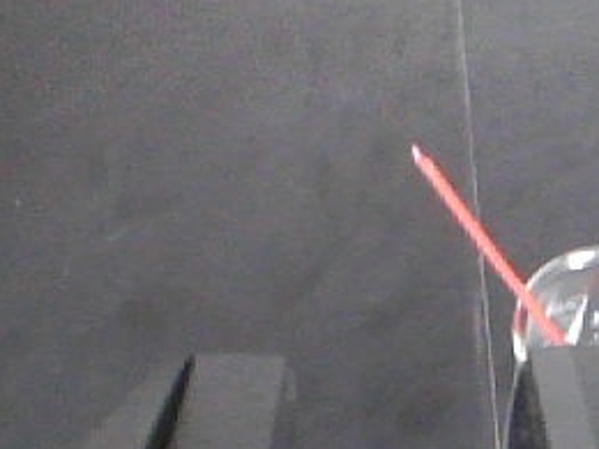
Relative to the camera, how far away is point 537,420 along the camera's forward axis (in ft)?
0.338

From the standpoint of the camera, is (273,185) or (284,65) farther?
(284,65)

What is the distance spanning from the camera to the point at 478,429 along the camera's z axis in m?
0.351

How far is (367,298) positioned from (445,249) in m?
0.034

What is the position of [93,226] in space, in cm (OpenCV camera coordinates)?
(-7.1, 0.0, 40.7)

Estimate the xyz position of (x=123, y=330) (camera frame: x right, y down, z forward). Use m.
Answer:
(-0.056, 0.034, 0.380)

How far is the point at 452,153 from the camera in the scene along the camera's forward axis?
0.420m

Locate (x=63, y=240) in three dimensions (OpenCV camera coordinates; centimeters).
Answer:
(-8.1, 0.5, 40.4)

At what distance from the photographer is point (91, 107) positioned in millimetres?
443

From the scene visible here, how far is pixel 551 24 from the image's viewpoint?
0.462 meters

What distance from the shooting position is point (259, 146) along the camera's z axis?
0.426 metres

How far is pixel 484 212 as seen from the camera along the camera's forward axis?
0.403 metres

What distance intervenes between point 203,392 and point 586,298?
8.60 inches

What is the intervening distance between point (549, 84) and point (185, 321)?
0.172 metres

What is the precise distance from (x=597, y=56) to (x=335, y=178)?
12.4cm

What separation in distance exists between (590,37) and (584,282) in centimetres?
17.9

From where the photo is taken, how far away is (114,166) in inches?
16.68

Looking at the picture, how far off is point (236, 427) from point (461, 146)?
1.082ft

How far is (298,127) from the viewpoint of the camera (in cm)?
43.1
